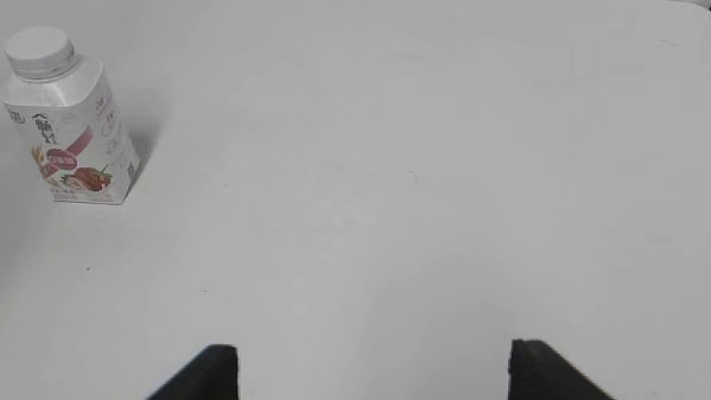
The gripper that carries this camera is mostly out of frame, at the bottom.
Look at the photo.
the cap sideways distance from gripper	left by 20.4 centimeters
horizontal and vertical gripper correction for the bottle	left by 20.0 centimeters, up by 1.5 centimeters
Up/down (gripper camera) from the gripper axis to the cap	up
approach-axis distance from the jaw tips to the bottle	29.4 centimeters
